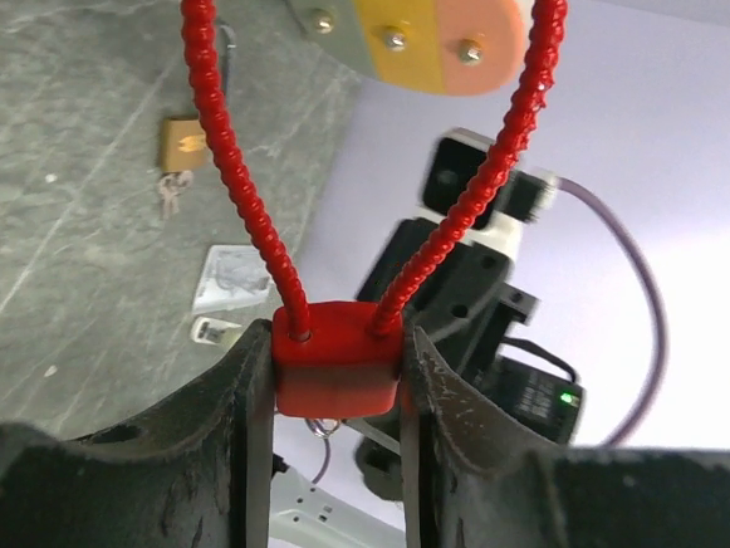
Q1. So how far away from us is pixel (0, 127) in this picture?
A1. 330 millimetres.

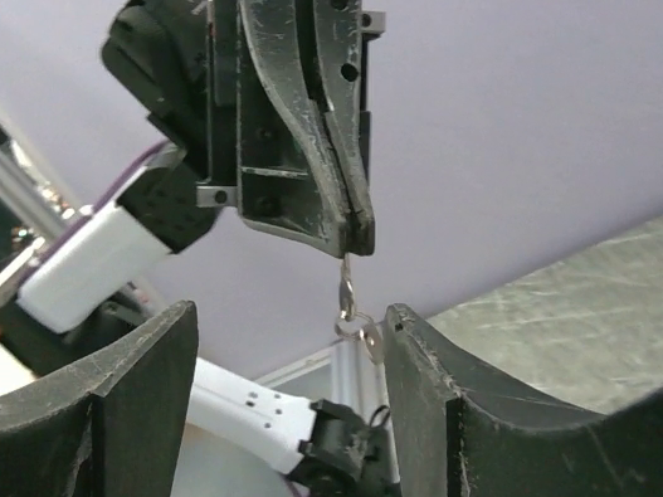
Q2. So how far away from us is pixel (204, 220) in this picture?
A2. 361 millimetres.

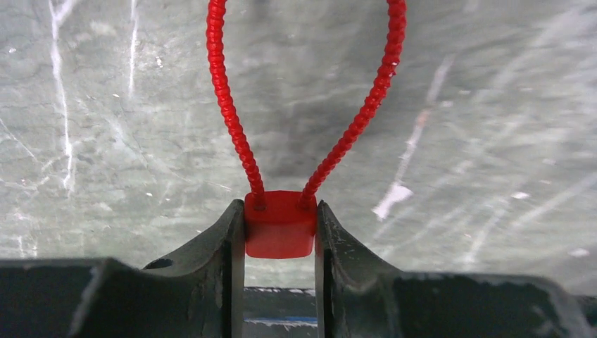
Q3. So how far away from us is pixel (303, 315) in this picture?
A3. 315 millimetres.

